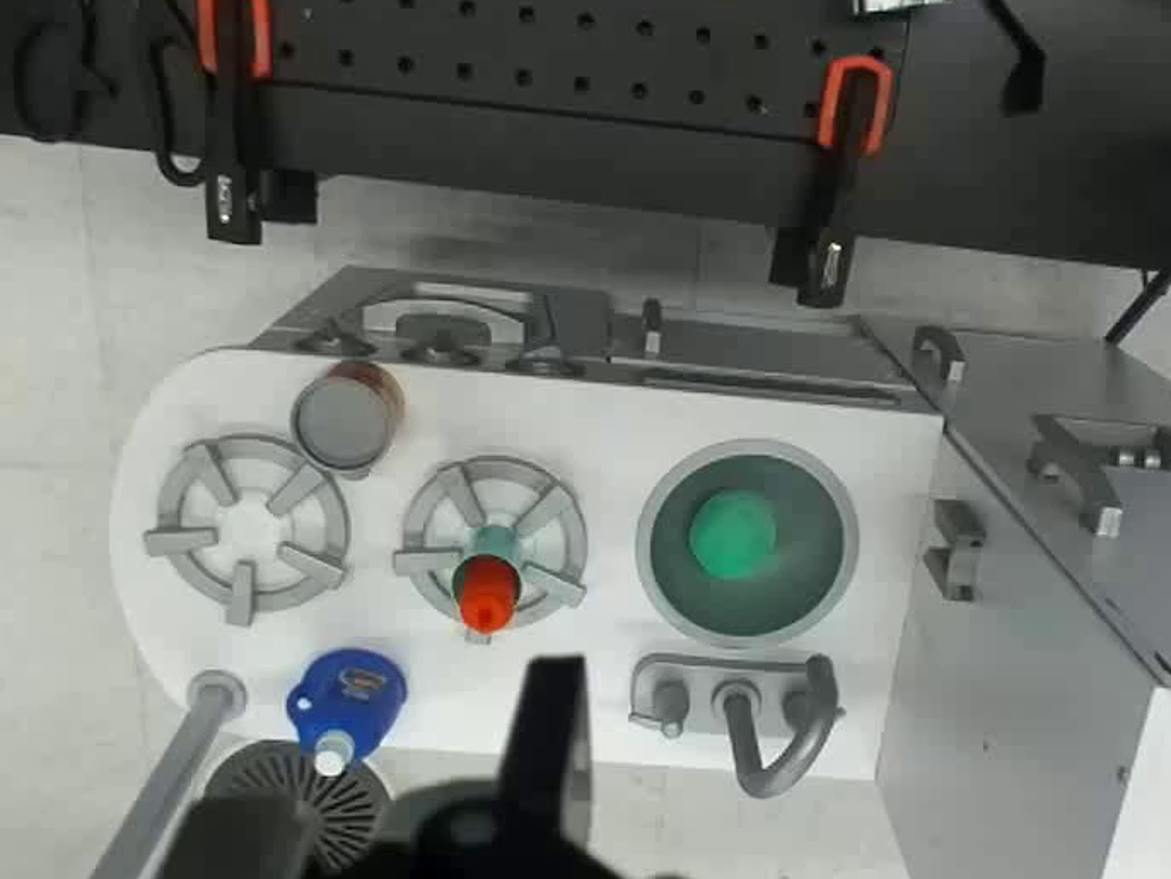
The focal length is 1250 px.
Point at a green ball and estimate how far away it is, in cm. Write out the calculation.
Position in the image: (736, 528)
Endpoints: (732, 490), (732, 579)
Size in pixels = 579 − 490 = 89 px
Actual size ≈ 6.8 cm
Depth = focal length × actual size / size in pixels = 1250 × 6.8 / 89 = 95.5 cm
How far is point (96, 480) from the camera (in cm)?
137.9
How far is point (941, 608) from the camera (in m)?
0.876
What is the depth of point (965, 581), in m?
0.832
